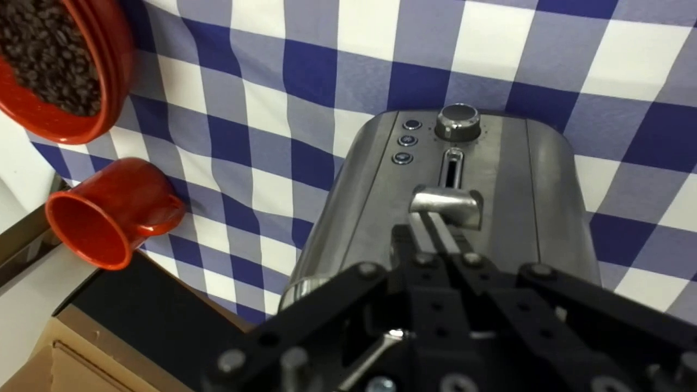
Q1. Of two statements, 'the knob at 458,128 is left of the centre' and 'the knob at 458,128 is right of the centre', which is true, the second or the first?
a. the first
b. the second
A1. b.

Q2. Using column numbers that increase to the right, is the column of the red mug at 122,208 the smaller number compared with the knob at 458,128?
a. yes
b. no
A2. a.

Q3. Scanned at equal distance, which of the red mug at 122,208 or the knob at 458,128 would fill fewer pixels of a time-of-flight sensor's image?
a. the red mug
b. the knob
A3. b.

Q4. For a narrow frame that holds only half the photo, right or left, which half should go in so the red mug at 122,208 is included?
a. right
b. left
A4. b.

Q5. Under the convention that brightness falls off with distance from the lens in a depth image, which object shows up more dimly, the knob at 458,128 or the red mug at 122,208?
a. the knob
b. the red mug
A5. b.

